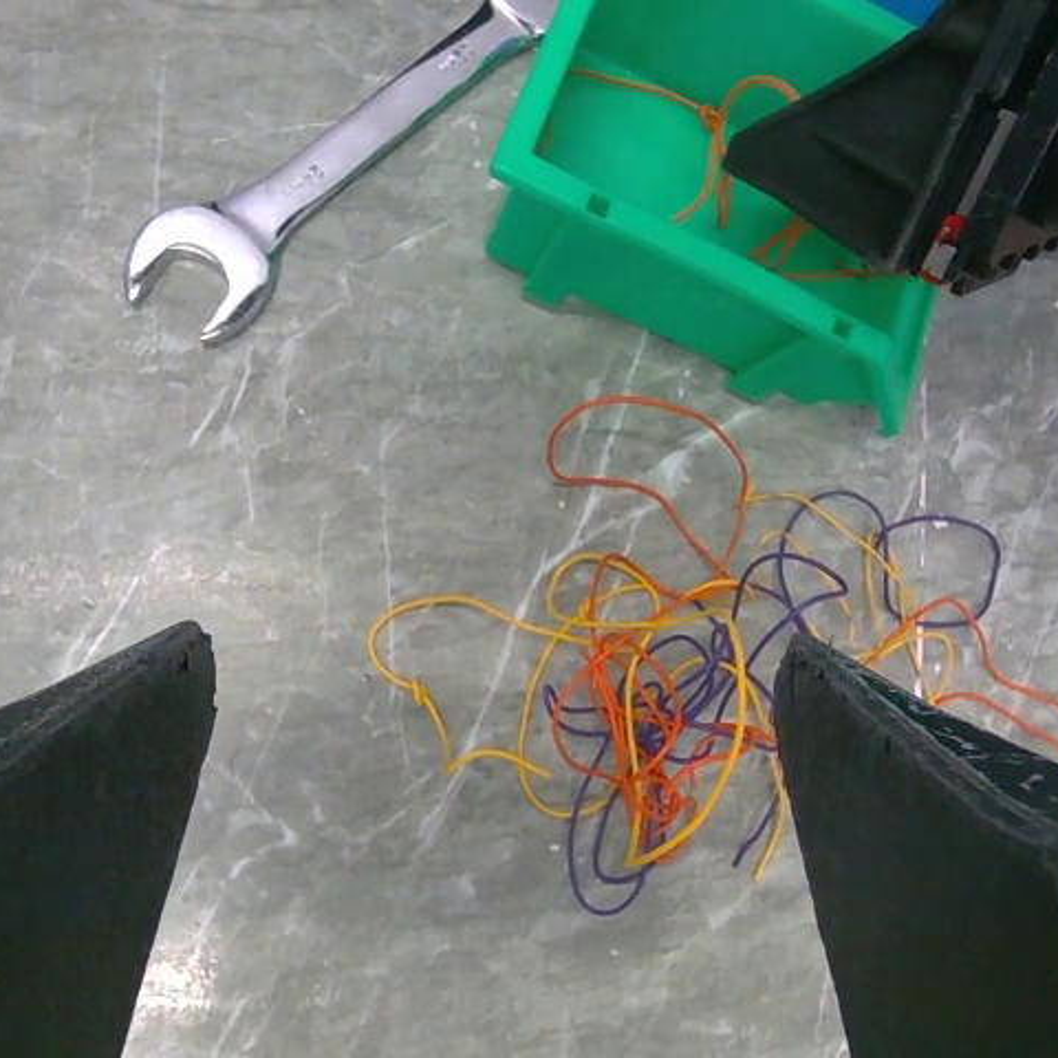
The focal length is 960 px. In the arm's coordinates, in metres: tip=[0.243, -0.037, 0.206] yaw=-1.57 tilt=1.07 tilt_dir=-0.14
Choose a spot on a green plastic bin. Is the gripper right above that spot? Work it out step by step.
Green plastic bin: at (602, 148)
Where the gripper would land: (378, 672)
Offset right in the picture ~ 0.080 m
Offset up in the picture ~ 0.207 m
Picture right, in the arm's axes = (cos(yaw), sin(yaw)) = (cos(-1.57), sin(-1.57)) = (0.001, -1.000)
Picture up, in the arm's axes = (-sin(yaw), cos(yaw)) = (1.000, 0.001)
Move = offset right * picture right + offset up * picture up = 0.080 * (0.001, -1.000) + 0.207 * (1.000, 0.001) = (0.207, -0.080) m
Target = tip + move = (0.243, -0.037) + (0.207, -0.080) = (0.450, -0.117) m
Length of the move = sqrt(0.207**2 + (-0.080)**2) = 0.222 m
Lined up (within 0.02 m)? 0.222 >= 0.02, so no
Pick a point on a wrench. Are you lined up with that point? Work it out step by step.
Wrench: at (228, 232)
Where the gripper would land: (378, 672)
Offset right in the picture ~ -0.060 m
Offset up in the picture ~ 0.152 m
Picture right, in the arm's axes = (cos(yaw), sin(yaw)) = (cos(-1.57), sin(-1.57)) = (0.001, -1.000)
Picture up, in the arm's axes = (-sin(yaw), cos(yaw)) = (1.000, 0.001)
Move = offset right * picture right + offset up * picture up = -0.060 * (0.001, -1.000) + 0.152 * (1.000, 0.001) = (0.152, 0.060) m
Target = tip + move = (0.243, -0.037) + (0.152, 0.060) = (0.395, 0.023) m
Length of the move = sqrt(0.152**2 + 0.060**2) = 0.163 m
Lined up (within 0.02 m)? 0.163 >= 0.02, so no
